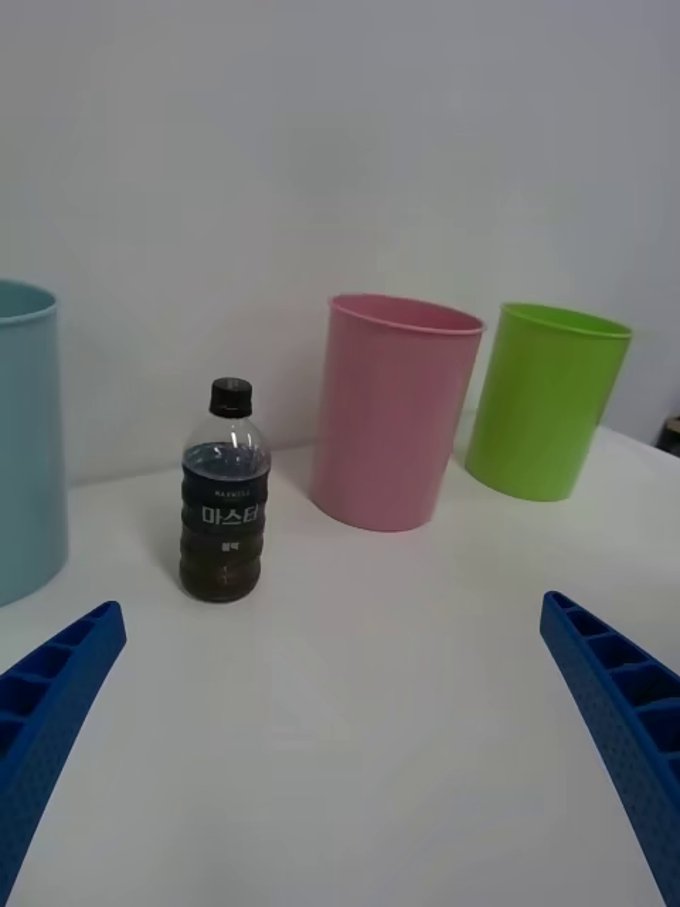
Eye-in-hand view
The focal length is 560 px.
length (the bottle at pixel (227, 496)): 18.7 centimeters
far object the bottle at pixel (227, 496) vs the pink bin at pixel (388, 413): the pink bin
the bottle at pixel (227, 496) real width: 6.5 centimeters
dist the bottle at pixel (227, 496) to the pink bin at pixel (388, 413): 19.7 centimeters
